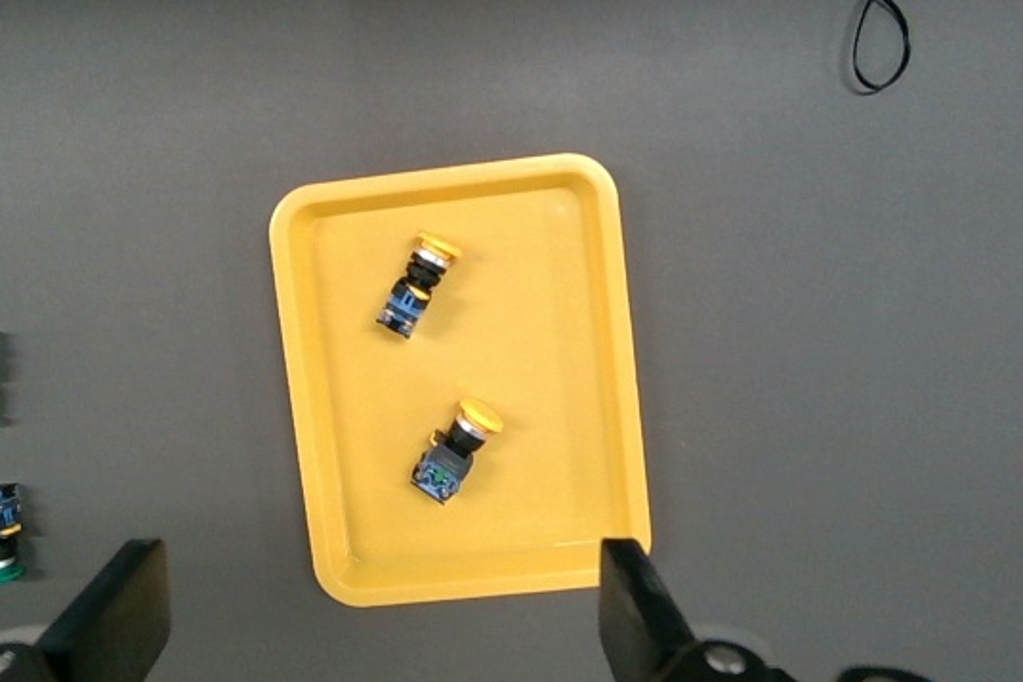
Estimate the yellow tray's real width, not how big it looks in the image. (Unit: centimetres) Round it. -> 27
Checking: how far is the yellow tray from my camera right now? (Unit: centimetres) Round it. -> 59
